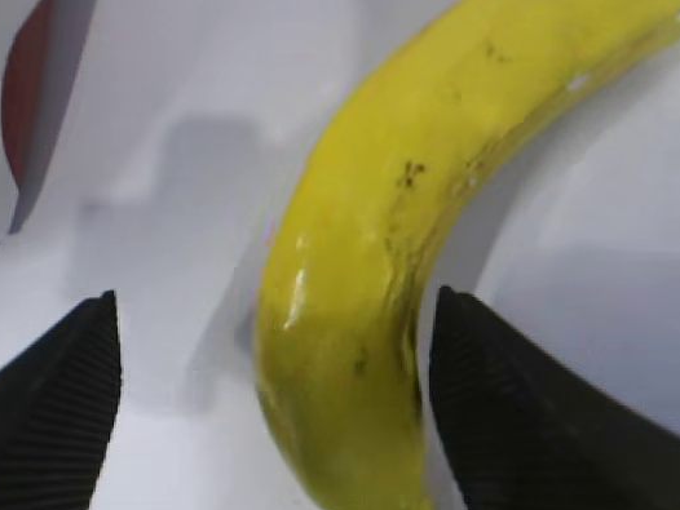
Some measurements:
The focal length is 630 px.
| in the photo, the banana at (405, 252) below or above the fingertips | above |
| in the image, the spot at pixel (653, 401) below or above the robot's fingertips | below |
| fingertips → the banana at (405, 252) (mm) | 30 |
